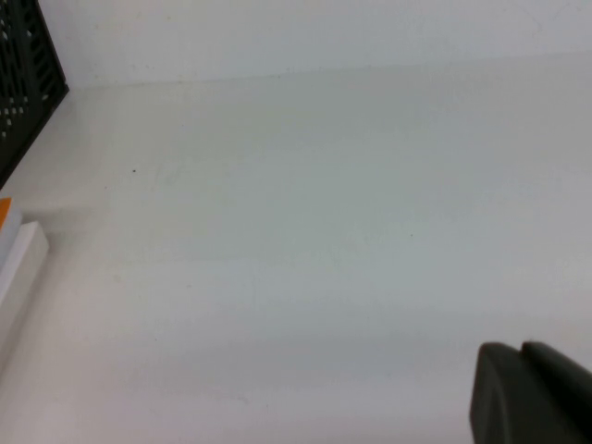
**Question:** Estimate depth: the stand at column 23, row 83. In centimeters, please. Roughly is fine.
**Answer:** 51 cm.

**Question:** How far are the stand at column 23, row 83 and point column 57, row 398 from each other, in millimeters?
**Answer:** 333 mm.

